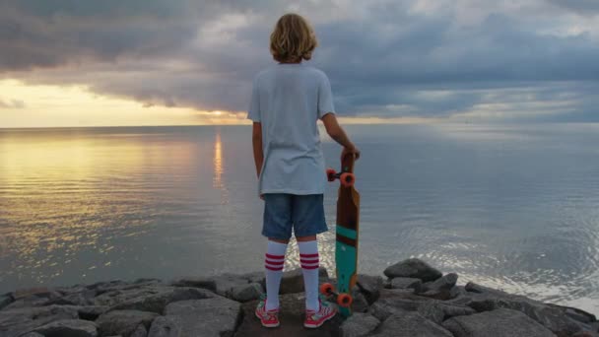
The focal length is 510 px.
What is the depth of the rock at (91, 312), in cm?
568.8
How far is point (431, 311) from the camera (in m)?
5.312
